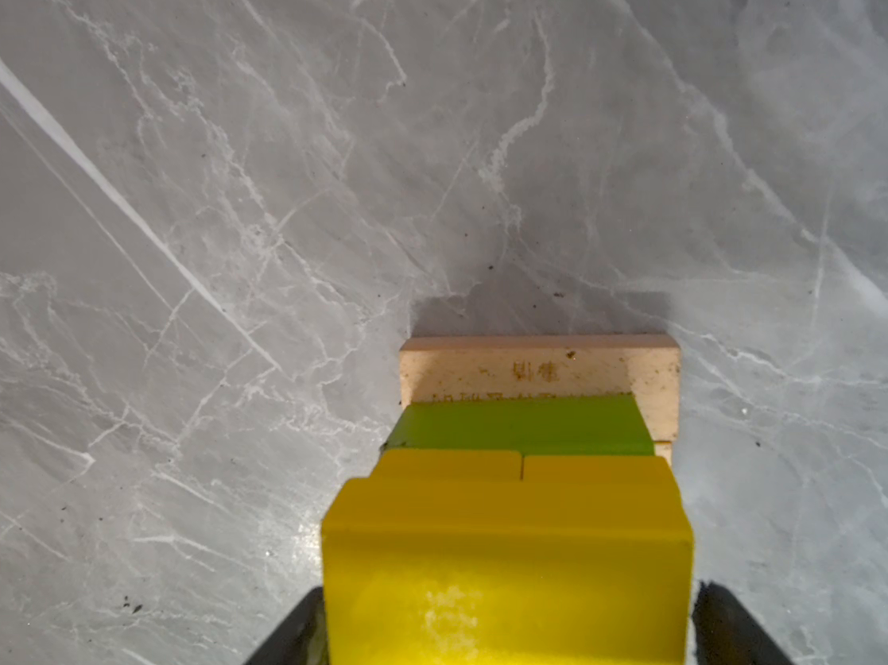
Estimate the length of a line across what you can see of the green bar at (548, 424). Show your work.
Actual size ≈ 5.9 cm
Edges: (395, 426), (644, 424)
Size in the image = √((644 - 395)² + (426 - 424)²) = 249 px
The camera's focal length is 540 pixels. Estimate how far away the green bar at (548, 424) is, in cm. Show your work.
Depth = focal length × actual size / size in the image = 540 × 5.9 / 249 = 12.8 cm
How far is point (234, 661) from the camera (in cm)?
18.2
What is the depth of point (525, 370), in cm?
14.2
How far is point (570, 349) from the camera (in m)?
0.142
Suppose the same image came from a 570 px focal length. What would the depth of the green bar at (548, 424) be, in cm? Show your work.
Depth = focal length × actual size / size in the image = 570 × 5.9 / 249 = 13.5 cm
